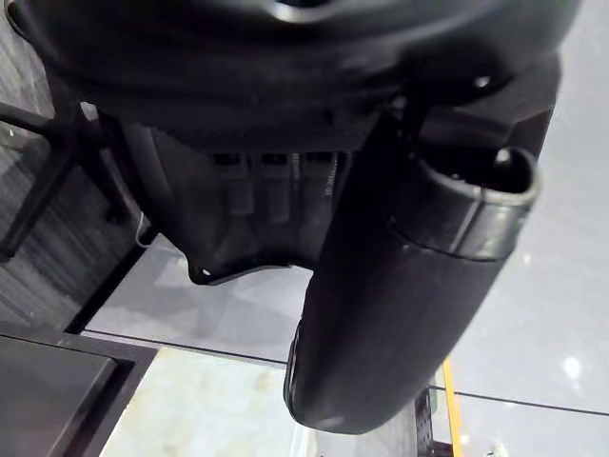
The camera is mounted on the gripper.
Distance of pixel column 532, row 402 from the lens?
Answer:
~27.6 inches.
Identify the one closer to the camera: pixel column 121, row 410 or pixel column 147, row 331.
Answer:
Pixel column 121, row 410.
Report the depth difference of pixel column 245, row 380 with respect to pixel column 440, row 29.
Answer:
~9.1 inches.
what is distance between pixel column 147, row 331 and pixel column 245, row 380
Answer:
~27.9 inches.
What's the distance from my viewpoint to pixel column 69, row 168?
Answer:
~26.7 inches.
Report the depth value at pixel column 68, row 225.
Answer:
~32.5 inches.
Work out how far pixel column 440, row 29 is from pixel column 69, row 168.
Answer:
~35.0 inches.
